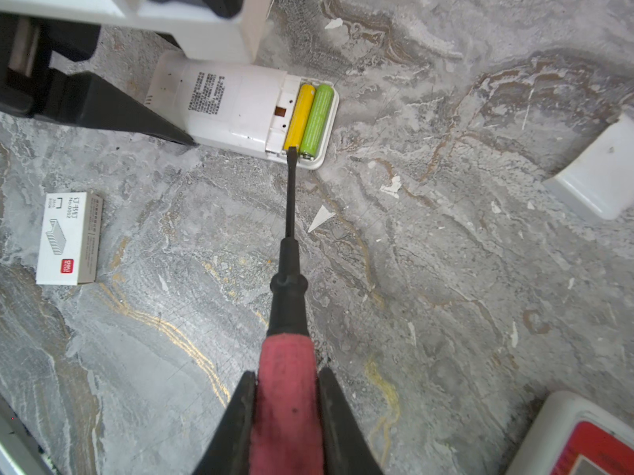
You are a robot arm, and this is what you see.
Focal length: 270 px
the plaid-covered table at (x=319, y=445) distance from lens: can't see any plaid-covered table
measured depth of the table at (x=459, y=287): 17 centimetres
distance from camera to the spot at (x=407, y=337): 16 centimetres
